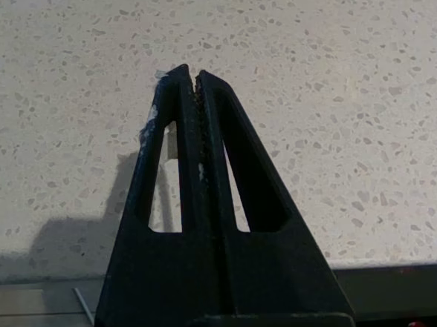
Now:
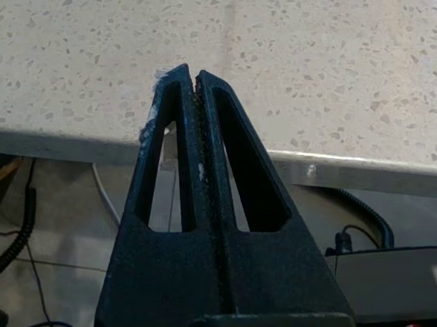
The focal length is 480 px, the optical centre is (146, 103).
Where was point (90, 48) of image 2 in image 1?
out of view
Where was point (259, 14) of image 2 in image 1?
[5, 117]
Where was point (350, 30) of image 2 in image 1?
[98, 122]
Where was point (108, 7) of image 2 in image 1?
out of view
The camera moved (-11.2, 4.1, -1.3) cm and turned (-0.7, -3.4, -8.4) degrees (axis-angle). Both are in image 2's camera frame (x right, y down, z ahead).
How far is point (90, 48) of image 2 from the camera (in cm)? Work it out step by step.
Same point in image 1: out of view, so can't triangulate
Depth: about 24.2 cm
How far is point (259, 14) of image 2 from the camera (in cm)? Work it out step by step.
Same point in image 1: (5, 117)
Lens distortion: small
Without the rotation = (5, 117) rotated by (0.7, 3.4, 8.4) degrees = (35, 93)
Shift in x = 35 - 259 = -224 px
Pixels from centre = 35 - 146 = -111 px
Depth = (focal length * move right - pixels from centre * move ahead) / shift = (480 * (-11.2) - (-111) * (-1.3)) / (-224) = (-5376 - 144.3) / (-224) = -5520.3 / (-224) = 24.6 cm
